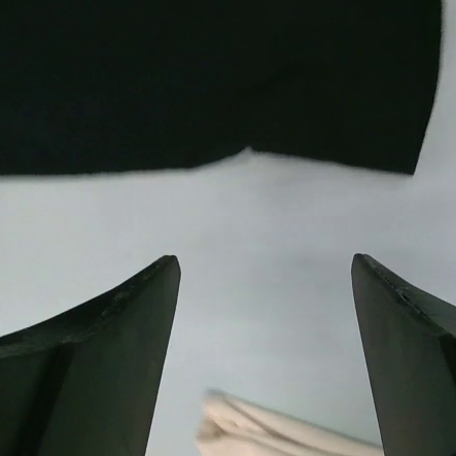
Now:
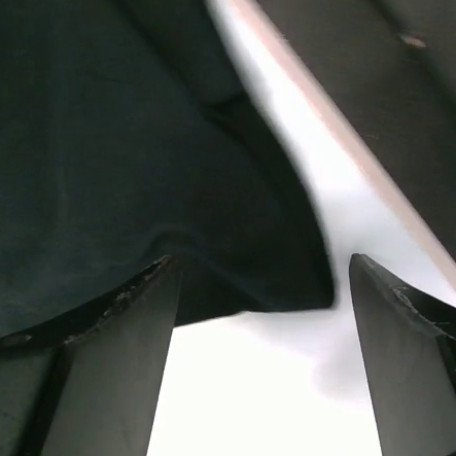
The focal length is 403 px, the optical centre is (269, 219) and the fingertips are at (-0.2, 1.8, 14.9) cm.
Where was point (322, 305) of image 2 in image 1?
[401, 169]
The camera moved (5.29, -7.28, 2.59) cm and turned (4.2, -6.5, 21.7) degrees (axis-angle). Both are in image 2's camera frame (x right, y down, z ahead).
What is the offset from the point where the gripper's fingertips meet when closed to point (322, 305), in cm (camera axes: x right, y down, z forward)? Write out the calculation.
Same point in image 1: (401, 169)
Lens distortion: small
With the camera's turn undone = (401, 169) rotated by (-4.2, 6.5, -21.7) degrees = (427, 141)
Shift in y = 141 - 305 = -164 px
Pixels from centre = 141 - 219 = -78 px
Depth = (focal length × move down - pixels from centre × move ahead) / shift = (403 × (-7.28) - (-78) × 2.59) / (-164) = (-2933.84 - (-202.02)) / (-164) = -2731.82 / (-164) = 16.7 cm
Right of the camera = (x - centre x) × depth / focal length = (322 - 269) × 16.7 / 403 = 2.2 cm
Down from the camera = (y - centre y) × depth / focal length = (305 - 219) × 16.7 / 403 = 3.6 cm
Offset = (right, down, depth) - fingertips = (2.2, 3.6, 16.7) - (-0.2, 1.8, 14.9) = (2.4, 1.8, 1.8) cm
Is that point where the fingertips would close? no
